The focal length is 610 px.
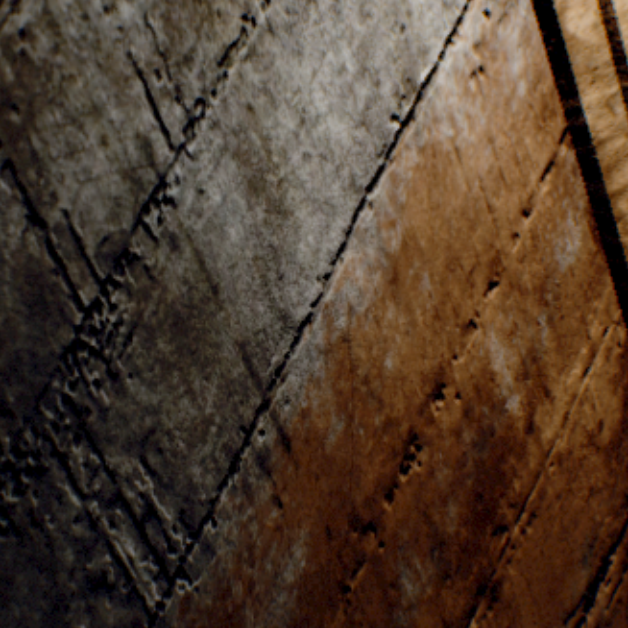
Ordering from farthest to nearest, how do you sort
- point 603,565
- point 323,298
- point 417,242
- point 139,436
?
point 603,565
point 417,242
point 323,298
point 139,436

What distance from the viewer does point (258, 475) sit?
90 cm

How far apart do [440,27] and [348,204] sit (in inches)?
12.2

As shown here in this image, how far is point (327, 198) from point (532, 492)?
2.13 ft

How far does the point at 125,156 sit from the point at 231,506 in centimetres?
51

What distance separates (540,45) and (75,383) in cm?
90

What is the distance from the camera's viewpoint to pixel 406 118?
95cm

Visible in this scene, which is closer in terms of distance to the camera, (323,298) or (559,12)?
(323,298)

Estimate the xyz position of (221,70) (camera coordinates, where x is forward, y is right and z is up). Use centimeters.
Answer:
(82, -13, 33)

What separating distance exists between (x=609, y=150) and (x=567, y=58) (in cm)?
17

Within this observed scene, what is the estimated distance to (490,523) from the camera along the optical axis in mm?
1109

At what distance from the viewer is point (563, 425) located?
1163 mm

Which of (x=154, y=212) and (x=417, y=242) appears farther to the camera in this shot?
(x=417, y=242)

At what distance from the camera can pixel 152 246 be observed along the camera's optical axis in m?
0.80

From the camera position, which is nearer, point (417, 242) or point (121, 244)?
point (121, 244)

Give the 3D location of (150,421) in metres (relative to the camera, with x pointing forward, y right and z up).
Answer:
(0.82, -0.23, -0.15)

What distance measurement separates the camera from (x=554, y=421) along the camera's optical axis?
1.15 meters

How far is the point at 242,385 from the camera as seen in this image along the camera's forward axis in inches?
34.4

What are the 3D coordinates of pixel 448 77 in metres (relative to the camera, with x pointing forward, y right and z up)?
(0.98, 0.20, 0.36)

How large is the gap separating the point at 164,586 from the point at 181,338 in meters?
0.35

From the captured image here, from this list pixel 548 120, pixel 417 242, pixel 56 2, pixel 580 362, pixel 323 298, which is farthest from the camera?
pixel 580 362

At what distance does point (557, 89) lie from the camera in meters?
1.08

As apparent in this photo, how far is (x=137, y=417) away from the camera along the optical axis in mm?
807
